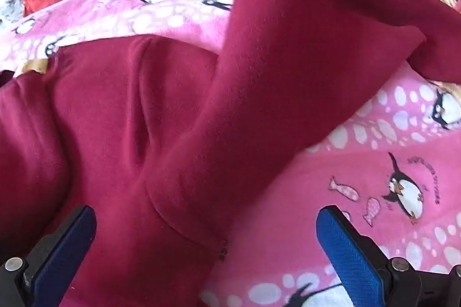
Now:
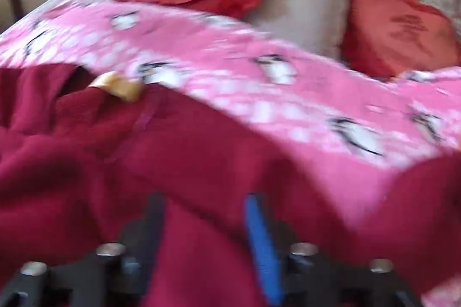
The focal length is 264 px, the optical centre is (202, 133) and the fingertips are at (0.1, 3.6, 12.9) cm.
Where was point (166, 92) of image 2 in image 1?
[64, 48]
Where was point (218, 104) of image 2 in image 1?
[107, 37]
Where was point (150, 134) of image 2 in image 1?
[61, 80]
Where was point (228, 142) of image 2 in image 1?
[117, 52]
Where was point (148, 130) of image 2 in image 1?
[59, 79]
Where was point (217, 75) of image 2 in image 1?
[103, 21]
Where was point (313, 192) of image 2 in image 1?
[198, 50]
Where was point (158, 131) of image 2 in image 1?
[66, 76]
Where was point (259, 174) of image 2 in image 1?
[143, 57]
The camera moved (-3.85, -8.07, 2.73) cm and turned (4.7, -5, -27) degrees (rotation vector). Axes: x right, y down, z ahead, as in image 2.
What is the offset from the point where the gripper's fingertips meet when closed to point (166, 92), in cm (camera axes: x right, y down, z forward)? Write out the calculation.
Match in image 1: (64, 48)
Lens distortion: too large to triangulate
Estimated depth ≈ 22.3 cm
Right of the camera = (x - centre x) * depth / focal length = (166 - 202) * 22.3 / 264 = -3.0 cm
Down from the camera = (y - centre y) * depth / focal length = (92 - 133) * 22.3 / 264 = -3.5 cm
From the fingertips = (right, down, depth) - fingertips = (-3.0, -3.5, 22.3) - (0.1, 3.6, 12.9) = (-3.1, -7.1, 9.4) cm
Would the fingertips close on that exact spot? no
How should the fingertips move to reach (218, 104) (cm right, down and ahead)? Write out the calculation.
Match in image 1: (107, 37)
Lens distortion: too large to triangulate
Estimated depth ≈ 22.8 cm
Right of the camera = (x - centre x) * depth / focal length = (218 - 202) * 22.8 / 264 = 1.4 cm
Down from the camera = (y - centre y) * depth / focal length = (104 - 133) * 22.8 / 264 = -2.5 cm
From the fingertips = (right, down, depth) - fingertips = (1.4, -2.5, 22.8) - (0.1, 3.6, 12.9) = (1.3, -6.1, 9.9) cm
Would the fingertips close on that exact spot? no
